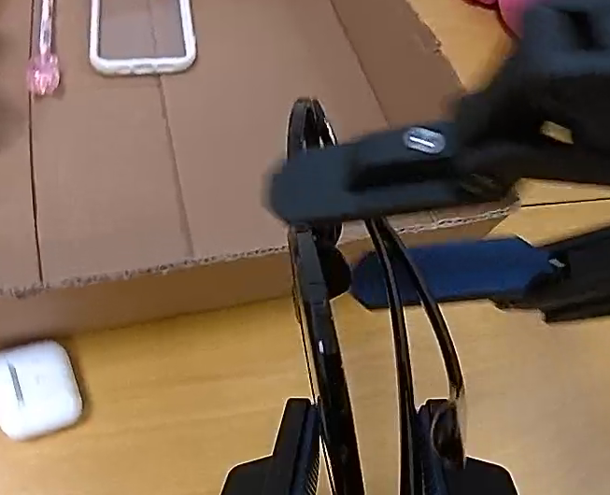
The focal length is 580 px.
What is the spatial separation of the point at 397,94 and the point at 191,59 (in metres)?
0.15

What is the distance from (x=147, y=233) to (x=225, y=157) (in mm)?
75

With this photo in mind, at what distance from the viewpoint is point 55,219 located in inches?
11.20

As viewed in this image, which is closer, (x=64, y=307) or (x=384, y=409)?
(x=64, y=307)

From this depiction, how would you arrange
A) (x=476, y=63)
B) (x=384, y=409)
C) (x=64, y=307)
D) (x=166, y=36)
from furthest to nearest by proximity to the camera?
(x=476, y=63) → (x=166, y=36) → (x=384, y=409) → (x=64, y=307)

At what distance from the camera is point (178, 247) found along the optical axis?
0.30 metres

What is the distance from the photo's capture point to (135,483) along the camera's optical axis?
0.24m

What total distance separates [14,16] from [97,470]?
305 mm

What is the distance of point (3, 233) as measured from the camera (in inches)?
10.60

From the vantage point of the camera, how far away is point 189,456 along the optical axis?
0.849ft

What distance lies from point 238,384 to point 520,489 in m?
0.18

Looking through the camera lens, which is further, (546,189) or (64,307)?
(546,189)

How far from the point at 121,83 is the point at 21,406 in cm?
20.8

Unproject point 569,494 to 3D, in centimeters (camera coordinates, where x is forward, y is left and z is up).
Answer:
(31.1, -16.3, -15.6)

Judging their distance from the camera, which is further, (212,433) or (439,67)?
(439,67)

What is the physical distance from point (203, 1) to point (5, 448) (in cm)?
34.2

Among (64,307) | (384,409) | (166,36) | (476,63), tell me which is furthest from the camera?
(476,63)

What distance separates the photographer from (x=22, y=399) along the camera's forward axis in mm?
240

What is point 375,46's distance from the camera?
428mm

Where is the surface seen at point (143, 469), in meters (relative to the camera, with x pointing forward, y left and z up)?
(0.249, 0.077, -0.102)

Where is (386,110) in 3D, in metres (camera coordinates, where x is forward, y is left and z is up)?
(0.421, -0.060, 0.103)

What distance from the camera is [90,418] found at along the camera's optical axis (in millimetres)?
253

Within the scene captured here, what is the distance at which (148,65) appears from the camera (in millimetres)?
356
